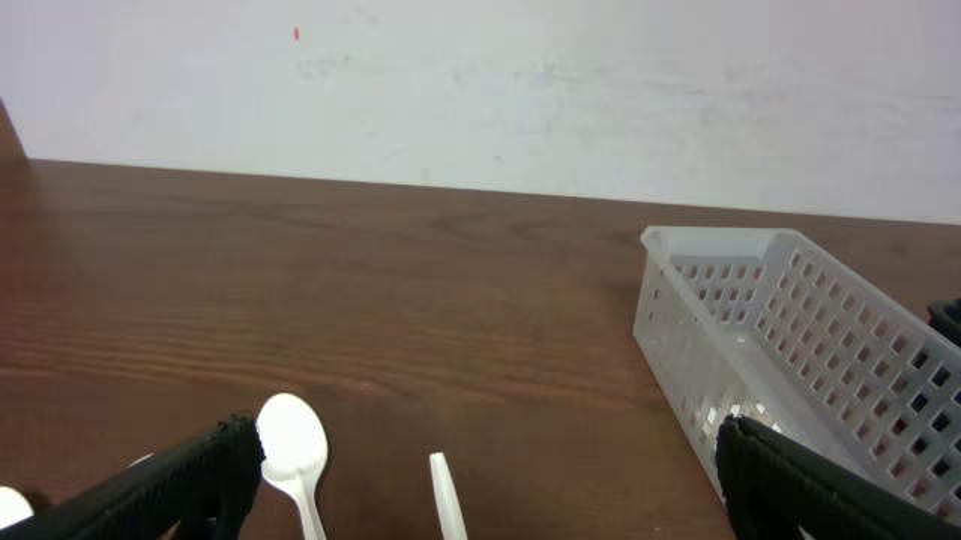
1. I need to line up with the spoon at (x=289, y=422). How far sideways? No need to be exact. Use a full sentence.
Lining my fingers up with the spoon at (x=289, y=422) takes a sideways move of 5 inches to the left.
2. camera to the spoon at (x=289, y=422) distance pls
No need to be exact. Use a full sentence.
The distance from the camera to the spoon at (x=289, y=422) is 11 inches.
3. How far is the white basket at (x=778, y=344) in front of your fingers, counting only the gripper's forward direction? No need to be exact. Use a full sentence.
Counting only the direction the gripper points, the white basket at (x=778, y=344) is ahead of the jaw tips by 9 inches.
4. What left-right shift would put the TCP in line with the white basket at (x=778, y=344)? No need to be exact. Use a full sentence.
The left/right displacement of the white basket at (x=778, y=344) relative to the tool tip is 9 inches to the right.
